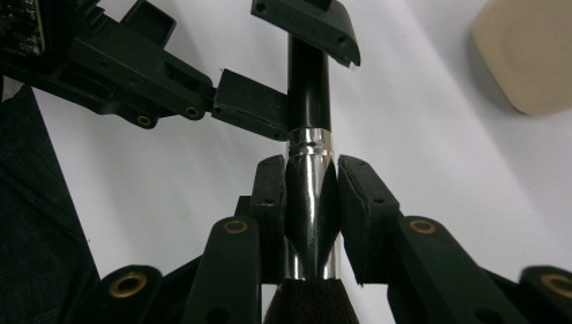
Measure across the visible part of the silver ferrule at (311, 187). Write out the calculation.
Real span ≈ 4.2 cm
Edge pixels: (311, 128), (311, 278)
Span in the image = 278 - 128 = 150 px
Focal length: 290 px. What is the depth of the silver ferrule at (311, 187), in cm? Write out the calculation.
Distance = focal length × real span / span in the image = 290 × 4.2 / 150 = 8.1 cm
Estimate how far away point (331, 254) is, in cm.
7.8
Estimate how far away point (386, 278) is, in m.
0.073
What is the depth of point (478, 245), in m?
0.185
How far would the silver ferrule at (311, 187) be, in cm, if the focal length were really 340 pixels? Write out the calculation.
Distance = focal length × real span / span in the image = 340 × 4.2 / 150 = 9.5 cm
